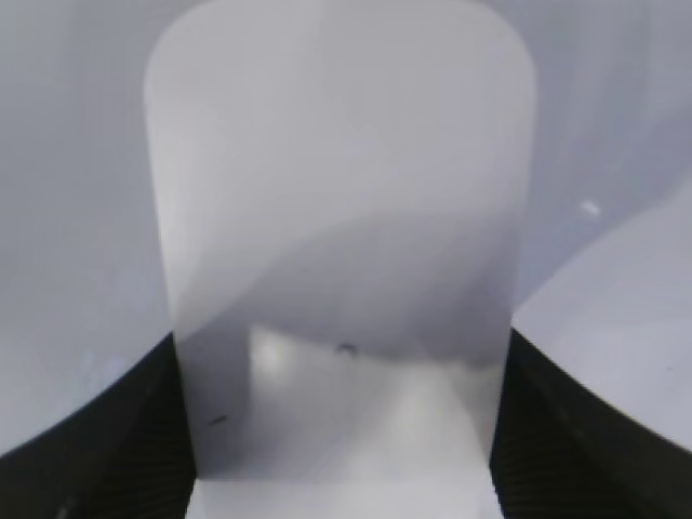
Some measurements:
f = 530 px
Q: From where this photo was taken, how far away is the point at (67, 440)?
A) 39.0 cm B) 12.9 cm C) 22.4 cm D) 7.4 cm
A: D
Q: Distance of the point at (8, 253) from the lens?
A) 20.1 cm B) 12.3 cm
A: B
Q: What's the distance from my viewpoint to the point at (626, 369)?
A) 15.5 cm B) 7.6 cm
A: A
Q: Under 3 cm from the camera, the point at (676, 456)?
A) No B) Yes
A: A
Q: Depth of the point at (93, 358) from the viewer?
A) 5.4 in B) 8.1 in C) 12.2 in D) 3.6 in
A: A
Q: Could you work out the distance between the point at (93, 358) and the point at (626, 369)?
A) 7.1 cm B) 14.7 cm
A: B
